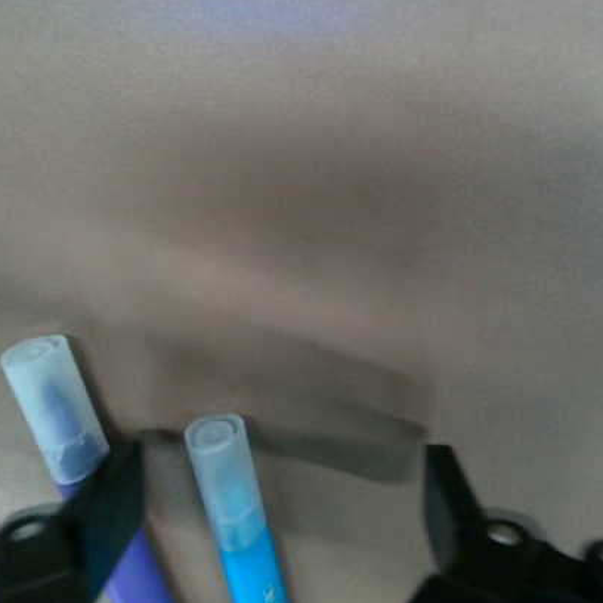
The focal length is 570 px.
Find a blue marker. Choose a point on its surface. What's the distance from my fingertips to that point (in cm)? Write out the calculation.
Where the fingertips would meet: pixel (288, 466), depth ≈ 16.4 cm
Blue marker: pixel (219, 447), depth ≈ 14.9 cm
Forward = object depth - fingertip depth = 14.9 - 16.4 = -1.5 cm
Right of the fingertips ≈ -1.7 cm
Down from the fingertips ≈ -1.1 cm
Total distance = sqrt(forward^2 + right^2 + down^2) = sqrt((-1.5)^2 + (-1.7)^2 + (-1.1)^2) = 2.5 cm
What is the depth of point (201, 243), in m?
0.132
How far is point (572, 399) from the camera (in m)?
0.147
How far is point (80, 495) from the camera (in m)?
0.124
